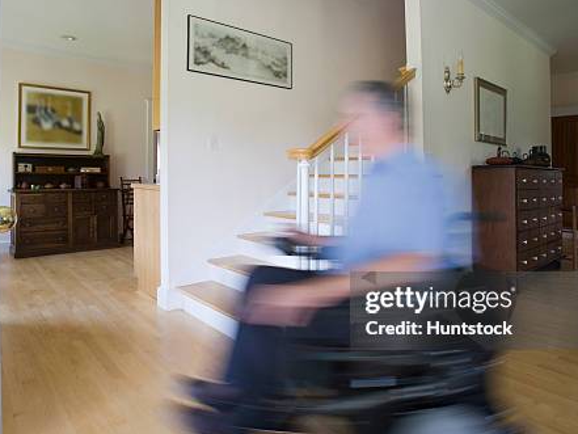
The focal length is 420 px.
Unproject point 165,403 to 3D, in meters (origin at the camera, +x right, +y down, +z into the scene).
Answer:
(-0.54, 0.81, 1.81)

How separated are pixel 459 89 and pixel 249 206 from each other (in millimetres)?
2185

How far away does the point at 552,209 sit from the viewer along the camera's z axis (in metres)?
4.55

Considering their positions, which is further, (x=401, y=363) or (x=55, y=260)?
(x=55, y=260)

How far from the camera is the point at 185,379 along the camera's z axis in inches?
50.4

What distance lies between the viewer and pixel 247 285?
1.42 meters

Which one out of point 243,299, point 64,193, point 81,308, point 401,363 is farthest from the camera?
point 64,193

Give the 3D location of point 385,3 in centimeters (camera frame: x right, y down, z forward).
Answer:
(115, -254, 509)

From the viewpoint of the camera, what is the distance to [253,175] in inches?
148

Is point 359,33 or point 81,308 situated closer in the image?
point 81,308

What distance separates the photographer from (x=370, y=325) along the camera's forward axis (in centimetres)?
121

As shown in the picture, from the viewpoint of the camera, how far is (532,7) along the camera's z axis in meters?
4.54

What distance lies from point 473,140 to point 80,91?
213 inches

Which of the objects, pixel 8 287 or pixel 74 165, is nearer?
pixel 8 287

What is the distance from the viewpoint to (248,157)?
12.2ft

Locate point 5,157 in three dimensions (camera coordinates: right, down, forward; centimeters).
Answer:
(-384, -80, 561)

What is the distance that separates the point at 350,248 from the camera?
1.30 m

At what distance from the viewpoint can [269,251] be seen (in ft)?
10.5

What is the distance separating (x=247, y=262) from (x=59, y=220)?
365 centimetres

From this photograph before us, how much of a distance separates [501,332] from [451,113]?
2.45 metres

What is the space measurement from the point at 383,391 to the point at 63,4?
5.28 metres

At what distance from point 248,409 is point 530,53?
19.3 ft

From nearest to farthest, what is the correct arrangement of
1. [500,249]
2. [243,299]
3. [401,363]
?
[401,363], [243,299], [500,249]
